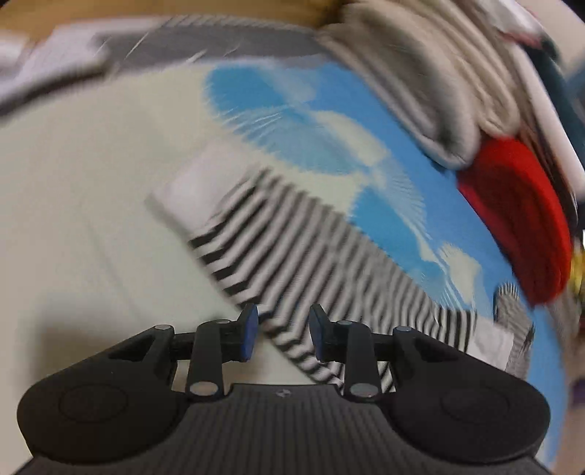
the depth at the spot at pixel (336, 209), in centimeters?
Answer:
31.2 centimeters.
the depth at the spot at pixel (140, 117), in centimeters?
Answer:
23.8 centimeters.
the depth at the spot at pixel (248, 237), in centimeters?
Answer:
24.1 centimeters.
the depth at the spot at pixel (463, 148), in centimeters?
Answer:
51.4 centimeters.
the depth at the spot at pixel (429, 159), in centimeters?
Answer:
58.0 centimeters.
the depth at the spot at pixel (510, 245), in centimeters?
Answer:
59.2 centimeters.
